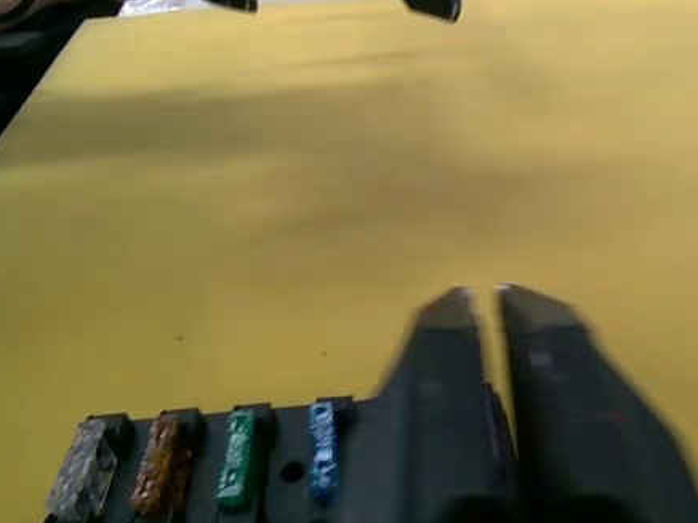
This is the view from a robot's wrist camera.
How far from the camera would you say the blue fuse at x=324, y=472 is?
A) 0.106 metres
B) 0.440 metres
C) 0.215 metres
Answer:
A
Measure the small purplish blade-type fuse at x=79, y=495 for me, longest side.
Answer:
0.017 metres
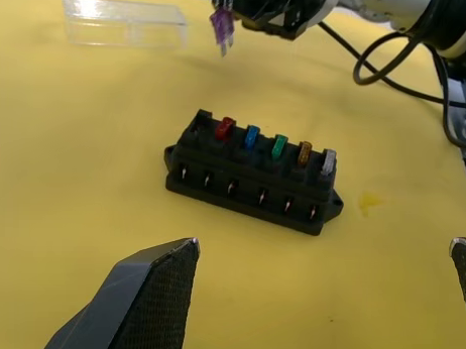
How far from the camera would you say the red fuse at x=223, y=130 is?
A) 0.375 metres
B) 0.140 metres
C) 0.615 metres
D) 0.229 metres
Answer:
D
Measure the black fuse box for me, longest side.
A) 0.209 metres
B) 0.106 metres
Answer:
B
